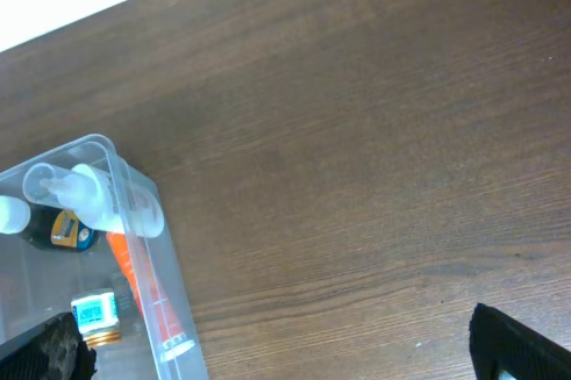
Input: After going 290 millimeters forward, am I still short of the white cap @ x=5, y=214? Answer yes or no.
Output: no
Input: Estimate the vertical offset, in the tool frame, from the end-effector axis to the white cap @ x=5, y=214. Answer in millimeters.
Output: down 69 millimeters
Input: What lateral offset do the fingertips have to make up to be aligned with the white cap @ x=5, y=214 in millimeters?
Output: left 209 millimeters
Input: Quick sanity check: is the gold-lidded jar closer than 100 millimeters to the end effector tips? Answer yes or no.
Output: no
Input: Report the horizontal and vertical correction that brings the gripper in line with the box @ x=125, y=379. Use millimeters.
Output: left 135 millimeters, then down 249 millimeters
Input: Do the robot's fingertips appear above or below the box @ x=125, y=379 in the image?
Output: above
